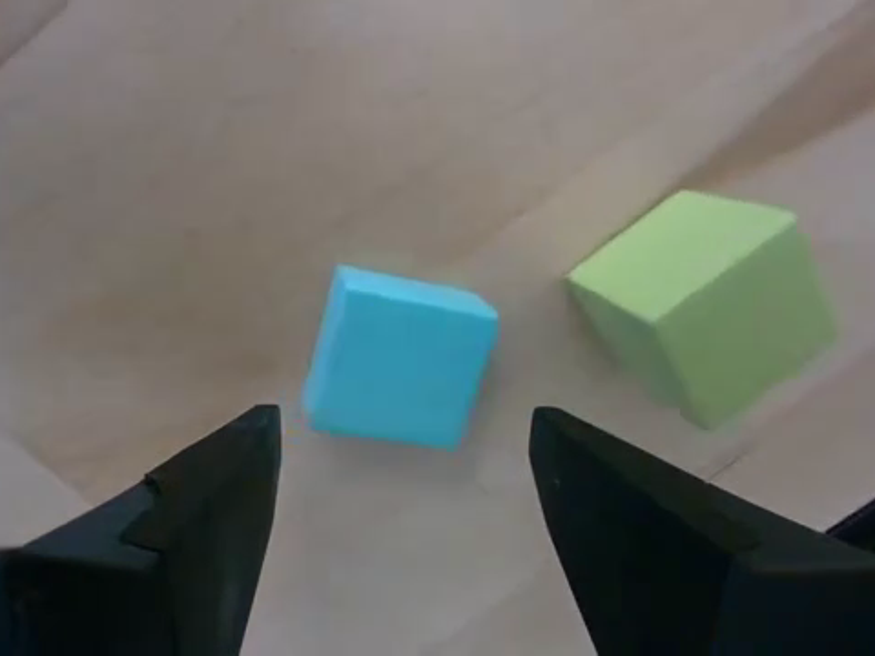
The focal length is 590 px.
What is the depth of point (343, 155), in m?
0.108
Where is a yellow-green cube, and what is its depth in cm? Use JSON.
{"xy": [706, 301], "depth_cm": 9.4}
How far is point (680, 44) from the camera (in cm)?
11.3
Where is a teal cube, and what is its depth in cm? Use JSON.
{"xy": [400, 356], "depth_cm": 10.9}
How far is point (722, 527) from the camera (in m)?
0.065
